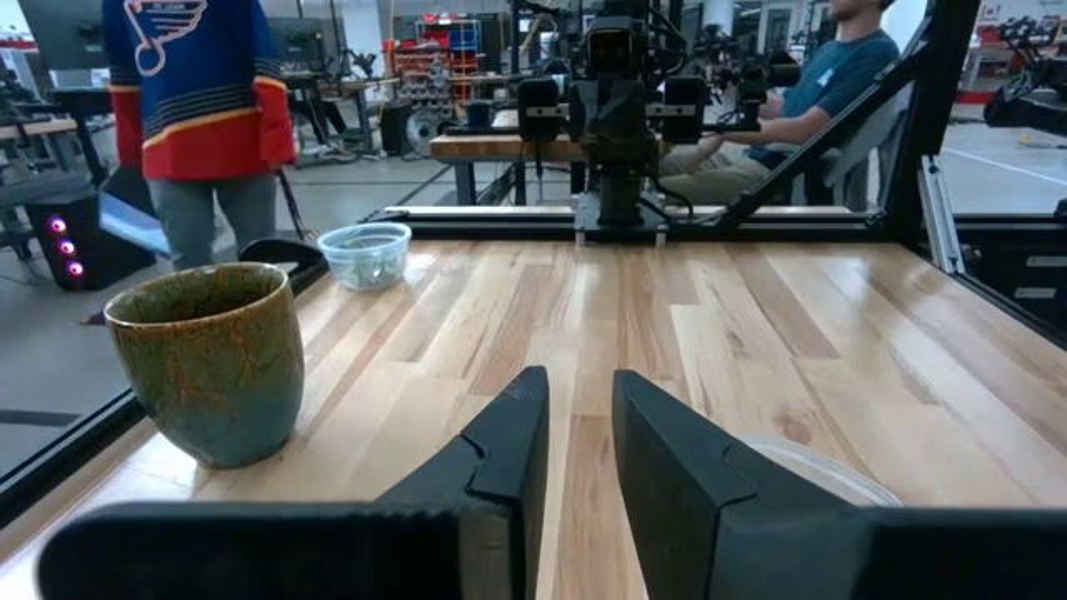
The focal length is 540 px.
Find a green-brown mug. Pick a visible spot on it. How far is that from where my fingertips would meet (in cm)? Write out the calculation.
Where the fingertips would meet: pixel (587, 398), depth ≈ 11.0 cm
Green-brown mug: pixel (205, 330), depth ≈ 28.9 cm
Ahead = object depth − fingertip depth = 28.9 − 11.0 = 17.9 cm
Right of the fingertips ≈ -18.9 cm
Down from the fingertips ≈ -0.5 cm
Straight-line distance = √(ahead² + right² + down²) = √(17.9² + (-18.9)² + (-0.5)²) = 26.0 cm
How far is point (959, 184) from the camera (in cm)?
301.4
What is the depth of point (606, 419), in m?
0.388
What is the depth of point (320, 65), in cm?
460.7
